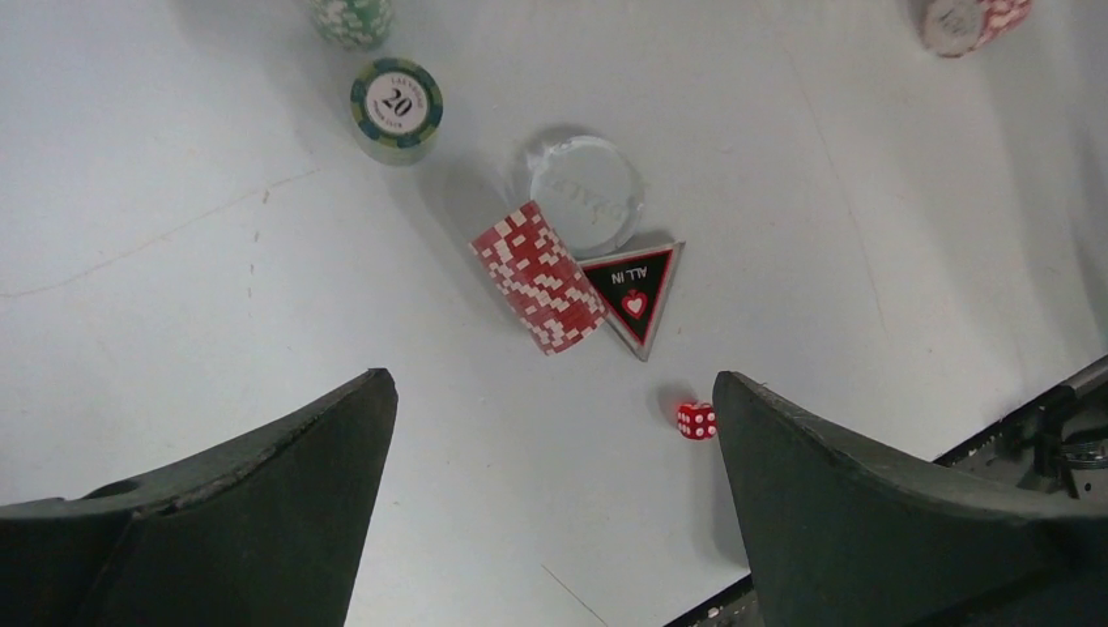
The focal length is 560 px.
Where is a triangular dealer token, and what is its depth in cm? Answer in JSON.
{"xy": [629, 274], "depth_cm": 30.7}
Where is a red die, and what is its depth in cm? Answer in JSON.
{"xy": [694, 412], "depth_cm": 31.4}
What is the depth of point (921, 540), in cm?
6.3
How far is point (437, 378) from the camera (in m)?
0.290
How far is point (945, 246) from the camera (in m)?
0.369
